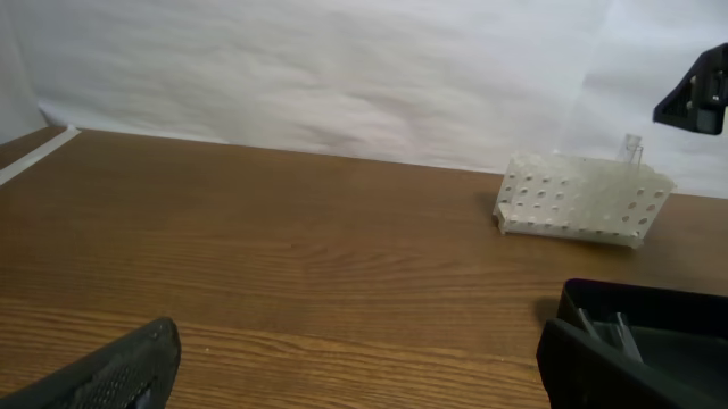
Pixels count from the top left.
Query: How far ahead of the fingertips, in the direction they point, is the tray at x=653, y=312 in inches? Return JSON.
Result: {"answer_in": 8.0}
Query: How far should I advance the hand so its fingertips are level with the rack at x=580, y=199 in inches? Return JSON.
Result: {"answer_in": 13.8}
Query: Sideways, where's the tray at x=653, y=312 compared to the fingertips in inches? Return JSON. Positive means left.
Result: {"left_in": -10.3}
